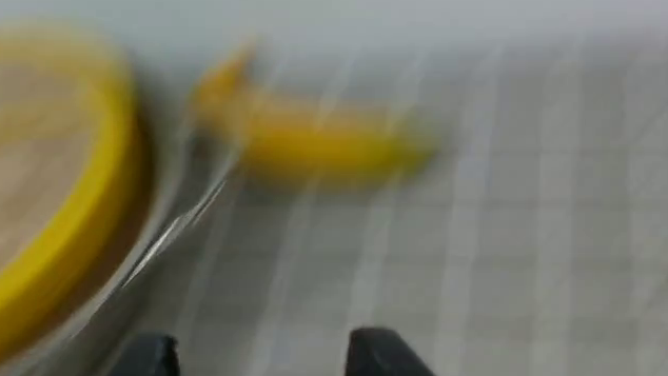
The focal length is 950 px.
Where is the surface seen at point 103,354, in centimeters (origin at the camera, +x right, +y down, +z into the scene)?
(-12.1, 8.8, 49.7)

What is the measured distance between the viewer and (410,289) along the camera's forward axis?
1.697ft

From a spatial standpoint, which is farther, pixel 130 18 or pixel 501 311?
pixel 130 18

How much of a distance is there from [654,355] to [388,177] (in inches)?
6.97

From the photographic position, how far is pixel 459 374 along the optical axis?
1.563ft

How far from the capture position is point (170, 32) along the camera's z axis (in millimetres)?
649

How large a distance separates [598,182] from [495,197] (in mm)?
56

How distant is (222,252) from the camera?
0.554 meters

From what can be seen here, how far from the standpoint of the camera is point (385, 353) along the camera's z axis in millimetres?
109

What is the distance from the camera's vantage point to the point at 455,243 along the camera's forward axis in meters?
0.534

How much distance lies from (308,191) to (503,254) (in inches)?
4.80

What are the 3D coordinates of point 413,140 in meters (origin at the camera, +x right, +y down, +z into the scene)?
(0.049, -0.029, 0.598)

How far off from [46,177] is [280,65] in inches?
9.07

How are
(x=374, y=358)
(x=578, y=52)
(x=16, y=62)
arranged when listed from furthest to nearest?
(x=578, y=52) → (x=16, y=62) → (x=374, y=358)

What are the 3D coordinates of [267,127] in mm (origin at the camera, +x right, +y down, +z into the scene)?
(-40, -36, 571)

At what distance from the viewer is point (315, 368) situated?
1.607ft

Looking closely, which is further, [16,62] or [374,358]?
[16,62]

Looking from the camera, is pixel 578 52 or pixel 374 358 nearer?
pixel 374 358

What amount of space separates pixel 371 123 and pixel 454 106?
0.053 m

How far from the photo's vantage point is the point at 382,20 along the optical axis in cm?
62.6

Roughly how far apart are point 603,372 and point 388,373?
15.34 inches

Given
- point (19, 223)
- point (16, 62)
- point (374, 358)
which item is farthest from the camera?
point (16, 62)

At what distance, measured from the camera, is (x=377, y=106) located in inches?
24.57
